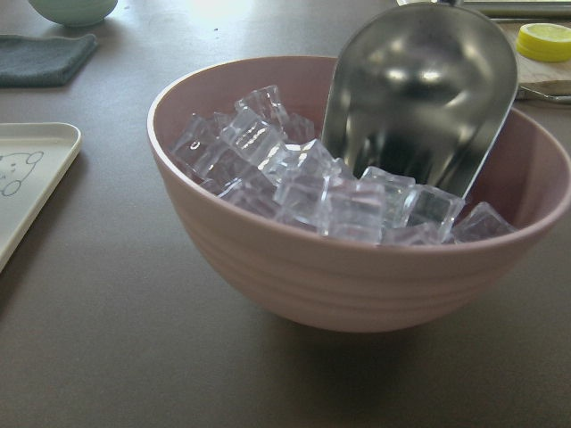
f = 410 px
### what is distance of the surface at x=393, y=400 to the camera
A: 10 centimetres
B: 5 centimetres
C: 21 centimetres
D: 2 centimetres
C

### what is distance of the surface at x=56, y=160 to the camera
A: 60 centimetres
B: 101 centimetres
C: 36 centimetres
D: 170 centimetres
C

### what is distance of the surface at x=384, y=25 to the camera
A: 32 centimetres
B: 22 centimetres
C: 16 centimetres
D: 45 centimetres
B

